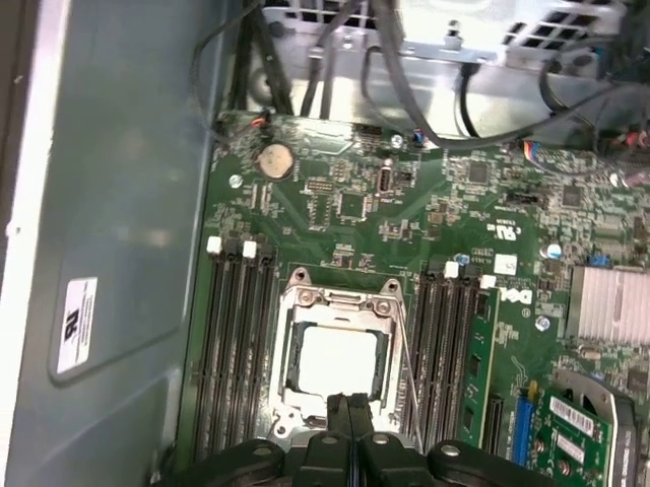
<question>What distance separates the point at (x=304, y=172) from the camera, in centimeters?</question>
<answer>roughly 24.5 cm</answer>
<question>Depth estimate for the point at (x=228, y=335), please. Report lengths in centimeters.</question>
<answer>roughly 24.0 cm</answer>
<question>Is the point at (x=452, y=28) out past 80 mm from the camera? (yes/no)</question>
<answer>yes</answer>
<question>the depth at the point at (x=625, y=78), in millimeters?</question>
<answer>roughly 197 mm</answer>
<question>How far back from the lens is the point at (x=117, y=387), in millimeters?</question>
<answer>roughly 167 mm</answer>
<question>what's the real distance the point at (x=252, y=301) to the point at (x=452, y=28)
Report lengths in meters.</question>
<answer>roughly 0.174 m</answer>
